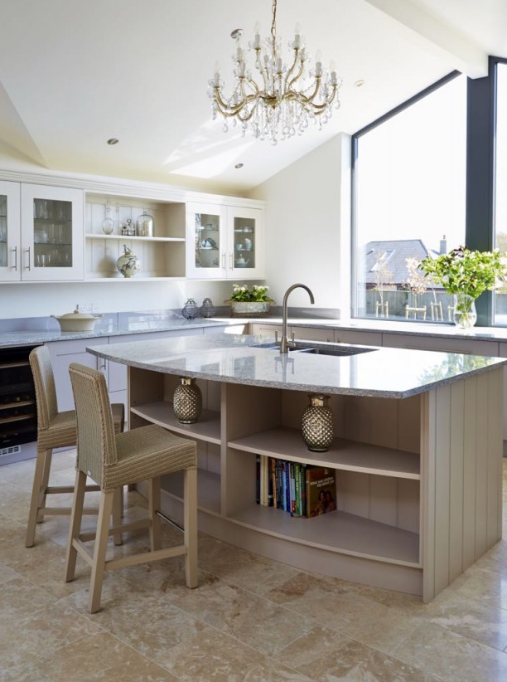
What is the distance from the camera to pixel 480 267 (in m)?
4.97

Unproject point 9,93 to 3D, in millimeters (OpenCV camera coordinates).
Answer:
(-1621, -1643, 4122)

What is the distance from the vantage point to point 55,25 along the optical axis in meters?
3.67

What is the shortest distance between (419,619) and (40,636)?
1390 millimetres

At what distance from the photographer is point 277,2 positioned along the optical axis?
4.02 m

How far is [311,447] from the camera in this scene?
2.72 m

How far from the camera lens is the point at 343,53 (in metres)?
4.77

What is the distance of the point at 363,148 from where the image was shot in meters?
6.19

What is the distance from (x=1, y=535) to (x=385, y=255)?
4253 mm

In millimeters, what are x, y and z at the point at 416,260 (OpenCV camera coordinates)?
(1482, -737, 5789)

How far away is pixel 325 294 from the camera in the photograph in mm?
6294

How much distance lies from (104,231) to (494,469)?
384cm

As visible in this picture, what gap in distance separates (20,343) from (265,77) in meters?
2.37

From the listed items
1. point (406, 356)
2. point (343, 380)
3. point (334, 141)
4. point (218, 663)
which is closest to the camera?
point (218, 663)

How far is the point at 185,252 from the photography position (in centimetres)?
595

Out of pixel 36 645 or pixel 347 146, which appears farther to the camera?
pixel 347 146

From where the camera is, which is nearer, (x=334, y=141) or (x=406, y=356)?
(x=406, y=356)

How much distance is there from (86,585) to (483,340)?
3217mm

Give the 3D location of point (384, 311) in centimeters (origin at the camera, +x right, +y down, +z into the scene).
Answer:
(126, -28, 610)

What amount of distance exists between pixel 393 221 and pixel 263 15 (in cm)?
245

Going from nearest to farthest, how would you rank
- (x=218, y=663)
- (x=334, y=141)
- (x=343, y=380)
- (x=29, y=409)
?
1. (x=218, y=663)
2. (x=343, y=380)
3. (x=29, y=409)
4. (x=334, y=141)

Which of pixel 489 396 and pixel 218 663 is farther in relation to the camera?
pixel 489 396

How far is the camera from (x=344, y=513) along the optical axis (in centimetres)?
296
